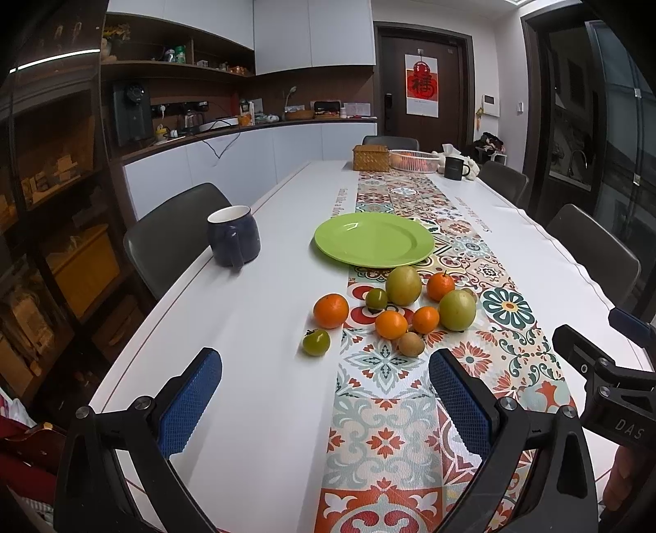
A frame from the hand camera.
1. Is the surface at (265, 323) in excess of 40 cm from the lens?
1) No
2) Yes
1)
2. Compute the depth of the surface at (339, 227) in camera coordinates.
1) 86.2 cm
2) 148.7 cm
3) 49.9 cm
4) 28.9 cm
3)
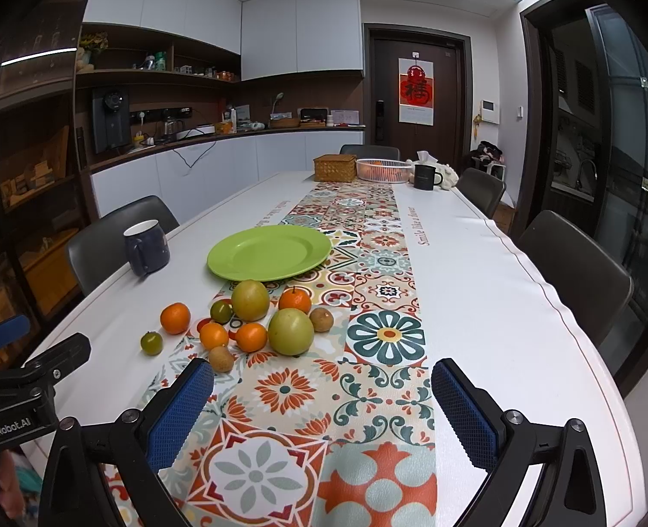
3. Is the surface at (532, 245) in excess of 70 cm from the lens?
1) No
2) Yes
1)
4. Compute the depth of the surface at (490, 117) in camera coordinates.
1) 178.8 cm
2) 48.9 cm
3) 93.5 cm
1)
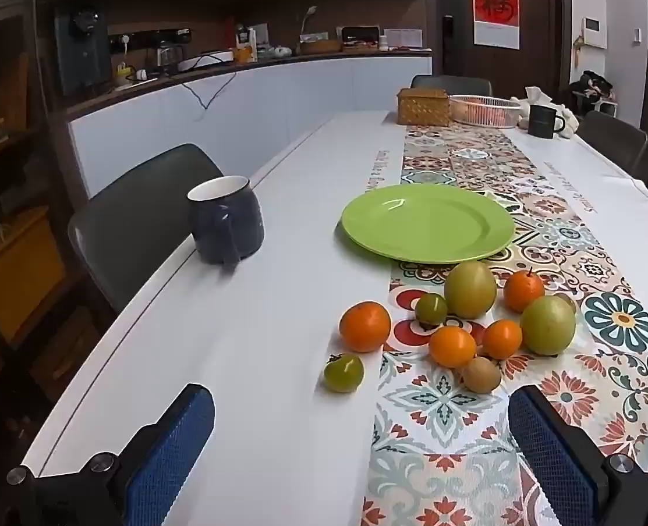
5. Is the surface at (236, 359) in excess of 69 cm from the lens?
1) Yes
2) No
2)
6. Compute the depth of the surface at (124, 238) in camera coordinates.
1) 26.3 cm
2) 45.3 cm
2)
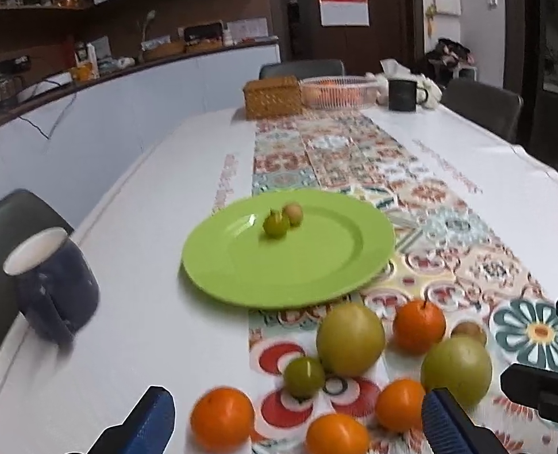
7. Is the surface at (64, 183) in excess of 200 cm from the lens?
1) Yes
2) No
2)
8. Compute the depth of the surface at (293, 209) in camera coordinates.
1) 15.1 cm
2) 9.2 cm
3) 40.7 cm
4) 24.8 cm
3)
